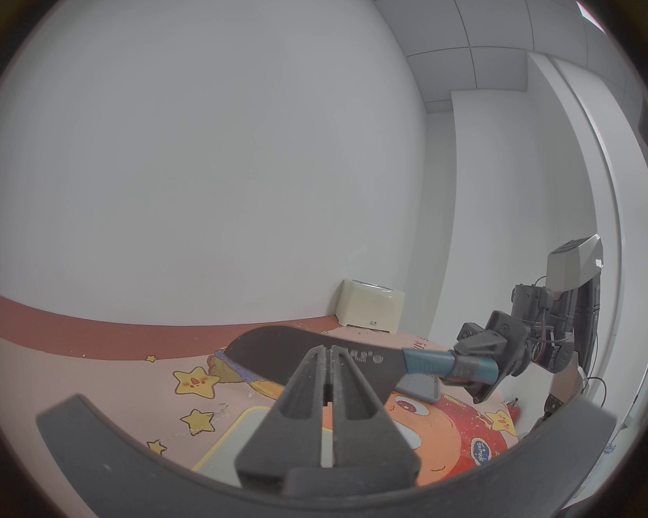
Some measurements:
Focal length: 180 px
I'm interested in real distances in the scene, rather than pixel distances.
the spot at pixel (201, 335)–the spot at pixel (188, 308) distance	2.4 inches
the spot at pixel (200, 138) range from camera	10.3 inches
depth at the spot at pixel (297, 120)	16.2 inches
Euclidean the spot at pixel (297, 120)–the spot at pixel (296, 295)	19.7 inches
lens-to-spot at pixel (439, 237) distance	46.1 inches
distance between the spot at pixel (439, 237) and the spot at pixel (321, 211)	41.3 inches
